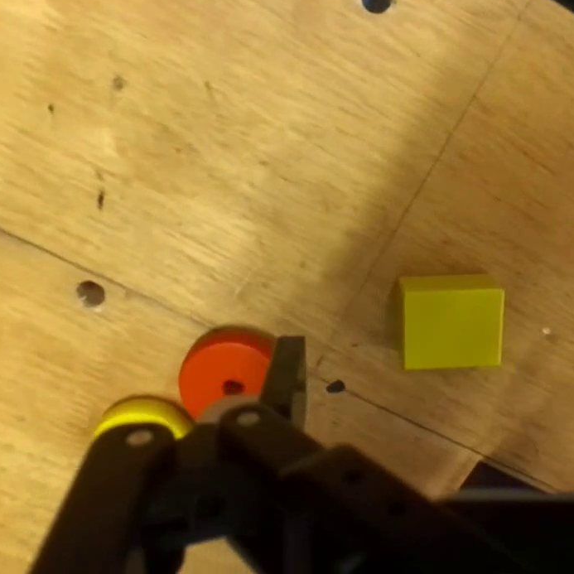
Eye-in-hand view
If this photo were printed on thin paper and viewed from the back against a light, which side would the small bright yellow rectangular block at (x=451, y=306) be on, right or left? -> left
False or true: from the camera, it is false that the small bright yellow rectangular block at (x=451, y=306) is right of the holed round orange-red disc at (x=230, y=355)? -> false
